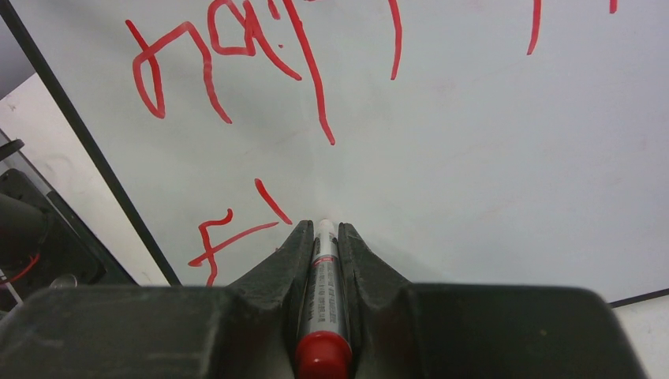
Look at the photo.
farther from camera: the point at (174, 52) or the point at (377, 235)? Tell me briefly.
That would be the point at (377, 235).

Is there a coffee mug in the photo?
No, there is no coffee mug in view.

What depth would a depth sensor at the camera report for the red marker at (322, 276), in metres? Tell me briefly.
Somewhere near 0.099 metres.

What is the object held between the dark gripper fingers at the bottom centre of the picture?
A marker with a red end

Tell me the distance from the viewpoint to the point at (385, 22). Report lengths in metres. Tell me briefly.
Close to 0.144 metres.

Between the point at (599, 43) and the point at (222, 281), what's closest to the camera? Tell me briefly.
That would be the point at (599, 43).

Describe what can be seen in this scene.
A dark gripper holds a marker with a red end in front of a large pale board. Red handwritten strokes run along the top of the board, with a few more near the lower left. Dark equipment is partly visible at the left edge.

